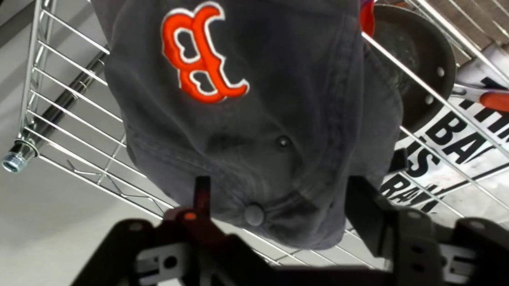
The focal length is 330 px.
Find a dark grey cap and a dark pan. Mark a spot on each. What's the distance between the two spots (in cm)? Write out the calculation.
Dark grey cap: pixel (236, 136), depth ≈ 19.1 cm
Dark pan: pixel (428, 56), depth ≈ 48.0 cm
Offset across the image ≈ 32.2 cm
Depth offset = 48.0 - 19.1 = 28.9 cm
Distance = √(offset across the image² + depth offset²) = √(32.2² + 28.9²) = 43.3 cm
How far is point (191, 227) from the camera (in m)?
0.12
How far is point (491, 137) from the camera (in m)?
0.49
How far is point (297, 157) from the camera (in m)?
0.18
